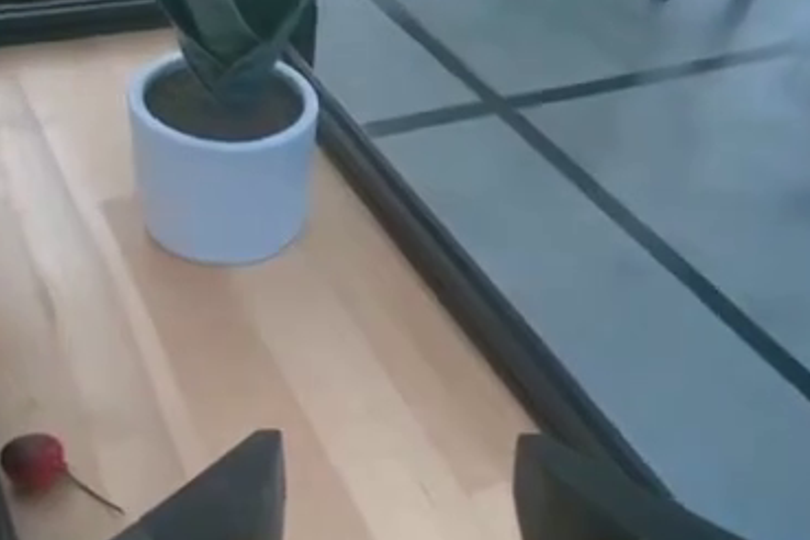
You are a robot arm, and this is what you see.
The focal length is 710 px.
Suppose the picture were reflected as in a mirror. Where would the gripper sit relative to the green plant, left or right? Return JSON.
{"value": "left"}
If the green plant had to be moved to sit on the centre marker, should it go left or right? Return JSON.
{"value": "right"}
